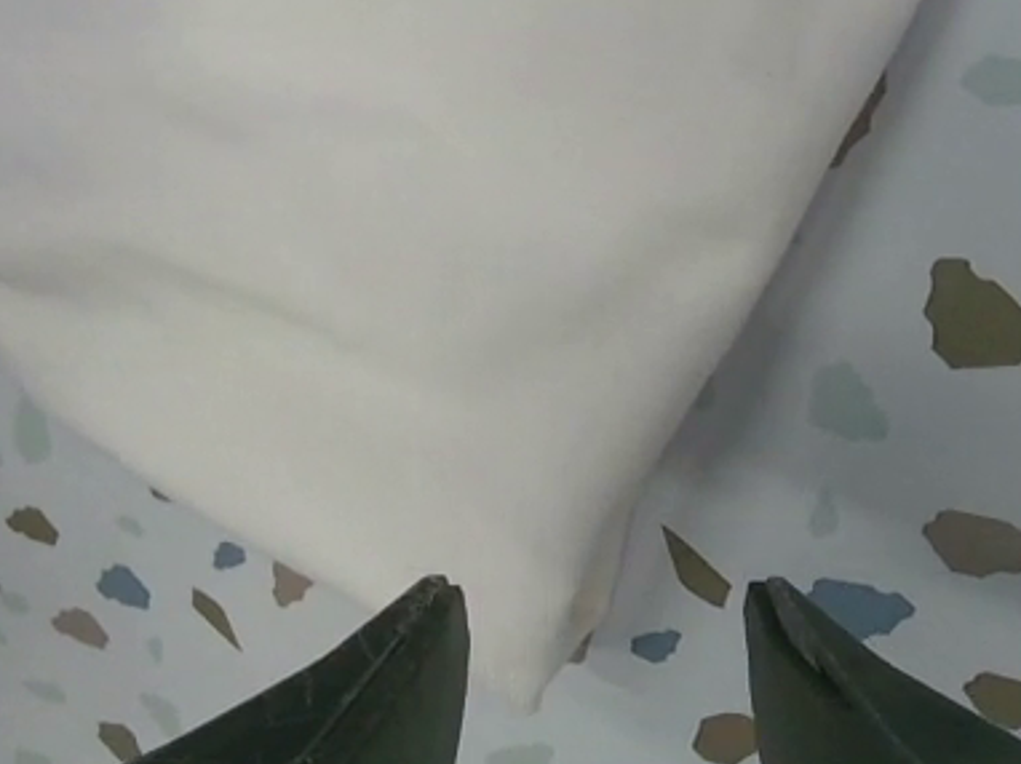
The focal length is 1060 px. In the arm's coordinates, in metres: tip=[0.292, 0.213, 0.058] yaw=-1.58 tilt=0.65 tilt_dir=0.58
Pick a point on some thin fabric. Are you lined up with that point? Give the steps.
Thin fabric: at (362, 161)
Spot straight below the gripper: (711, 485)
Offset right in the picture ≈ -0.059 m
Offset up in the picture ≈ 0.056 m
Picture right, in the arm's axes = (cos(yaw), sin(yaw)) = (cos(-1.58), sin(-1.58)) = (-0.009, -1.000)
Picture up, in the arm's axes = (-sin(yaw), cos(yaw)) = (1.000, -0.009)
Move = offset right * picture right + offset up * picture up = -0.059 * (-0.009, -1.000) + 0.056 * (1.000, -0.009) = (0.057, 0.058) m
New position = tip + move = (0.292, 0.213) + (0.057, 0.058) = (0.349, 0.271) m
Length of the move = sqrt(0.057^2 + 0.058^2) = 0.081 m
Lined up (within 0.02 m)? 0.081 >= 0.02, so no
